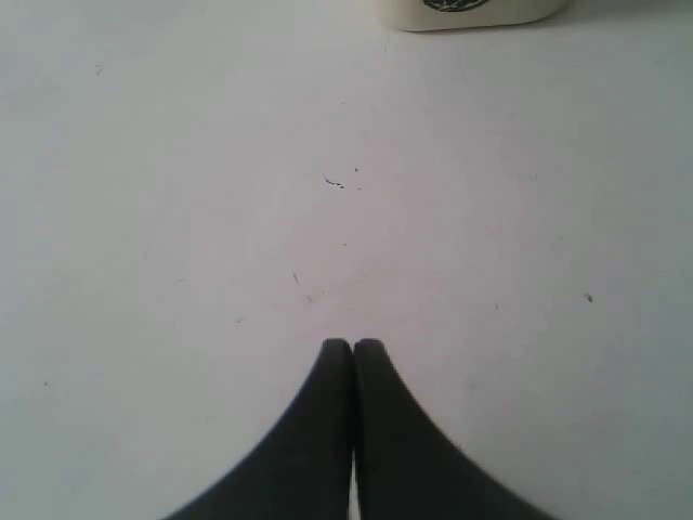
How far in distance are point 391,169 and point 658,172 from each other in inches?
5.54

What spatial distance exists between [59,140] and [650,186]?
1.226 ft

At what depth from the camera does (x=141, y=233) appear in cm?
30.5

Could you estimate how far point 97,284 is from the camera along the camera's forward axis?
0.284 meters

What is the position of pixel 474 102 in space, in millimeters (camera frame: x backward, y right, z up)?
(-343, 83, 86)

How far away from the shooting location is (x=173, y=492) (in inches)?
8.18

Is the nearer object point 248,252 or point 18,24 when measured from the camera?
point 248,252

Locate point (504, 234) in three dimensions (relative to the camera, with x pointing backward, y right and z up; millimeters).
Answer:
(-269, 80, 1)

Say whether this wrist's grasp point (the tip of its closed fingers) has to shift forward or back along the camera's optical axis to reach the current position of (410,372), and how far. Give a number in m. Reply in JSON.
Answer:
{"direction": "forward", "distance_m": 0.107}

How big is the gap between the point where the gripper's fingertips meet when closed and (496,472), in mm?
109

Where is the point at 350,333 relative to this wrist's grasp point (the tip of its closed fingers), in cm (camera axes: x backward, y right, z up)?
(-12.4, 0.1, -1.2)

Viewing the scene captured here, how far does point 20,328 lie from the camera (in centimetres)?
27.2

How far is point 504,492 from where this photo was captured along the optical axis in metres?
0.065

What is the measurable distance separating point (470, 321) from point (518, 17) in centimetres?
24.9

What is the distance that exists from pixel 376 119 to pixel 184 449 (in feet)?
0.730

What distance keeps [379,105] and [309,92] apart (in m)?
0.055

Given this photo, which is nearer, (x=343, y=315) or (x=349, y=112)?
(x=343, y=315)

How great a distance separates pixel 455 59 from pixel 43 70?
0.334m

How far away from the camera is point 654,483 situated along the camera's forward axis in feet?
0.616

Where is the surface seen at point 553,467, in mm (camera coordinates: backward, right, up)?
(-195, 76, -84)

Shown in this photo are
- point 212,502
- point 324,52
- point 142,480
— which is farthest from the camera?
point 324,52

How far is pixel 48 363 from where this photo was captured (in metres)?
0.255

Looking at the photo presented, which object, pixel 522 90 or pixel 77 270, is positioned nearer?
pixel 77 270

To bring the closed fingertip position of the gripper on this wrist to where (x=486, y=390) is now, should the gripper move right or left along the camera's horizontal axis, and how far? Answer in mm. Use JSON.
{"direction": "right", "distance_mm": 56}

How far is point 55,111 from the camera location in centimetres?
40.3

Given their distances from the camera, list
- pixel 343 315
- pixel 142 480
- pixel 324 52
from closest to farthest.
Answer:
pixel 142 480 < pixel 343 315 < pixel 324 52

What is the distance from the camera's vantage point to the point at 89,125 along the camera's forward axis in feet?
1.263
